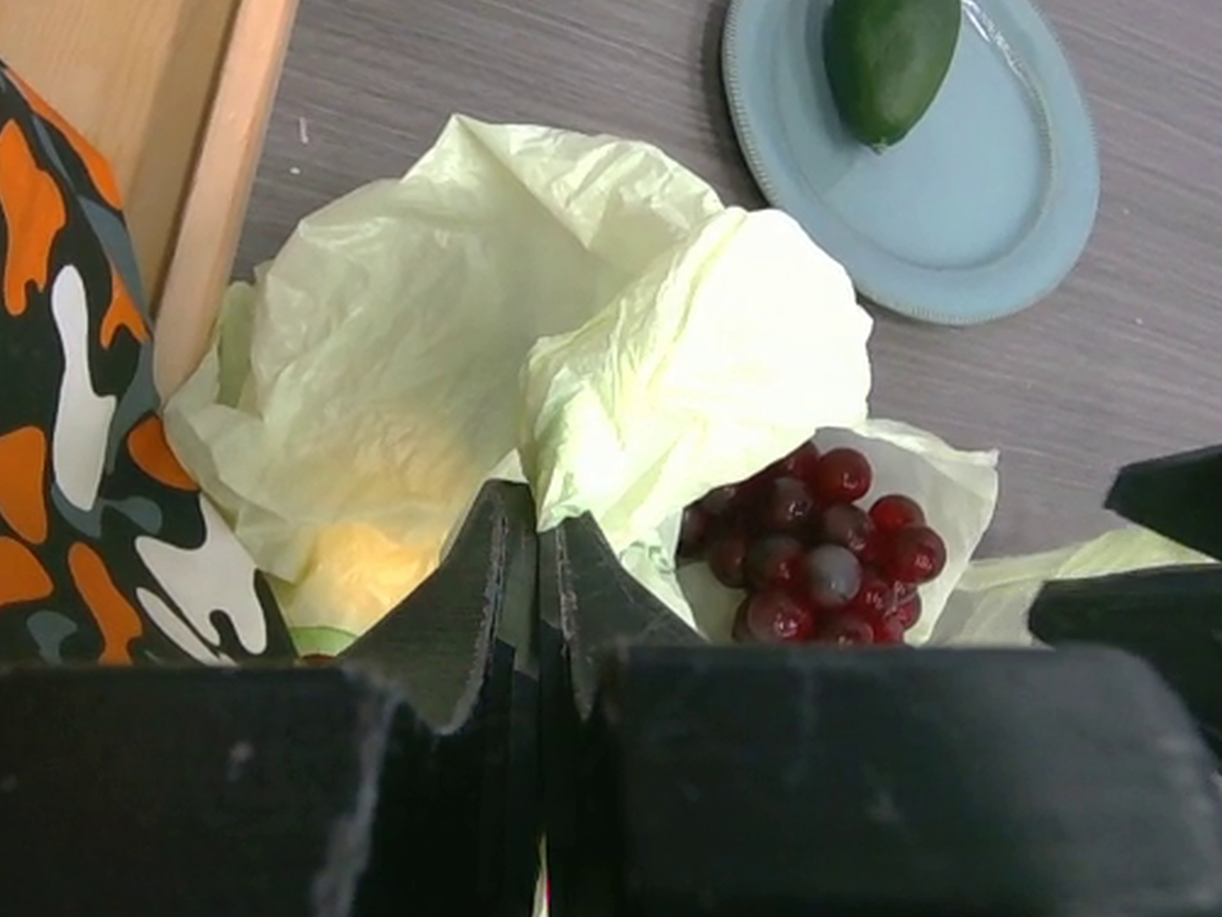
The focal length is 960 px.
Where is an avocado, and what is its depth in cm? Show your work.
Pixel: (896, 15)
Opposite edges: (830, 11), (948, 70)
Span in pixels = √((948 - 830)² + (70 - 11)²) = 132 px
Real span ≈ 6.0 cm
Depth = focal length × real span / span in pixels = 960 × 6.0 / 132 = 43.6 cm
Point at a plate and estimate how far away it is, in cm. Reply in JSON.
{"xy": [959, 223], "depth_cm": 46.8}
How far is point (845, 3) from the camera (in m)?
0.44
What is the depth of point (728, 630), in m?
0.33
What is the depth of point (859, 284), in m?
0.43
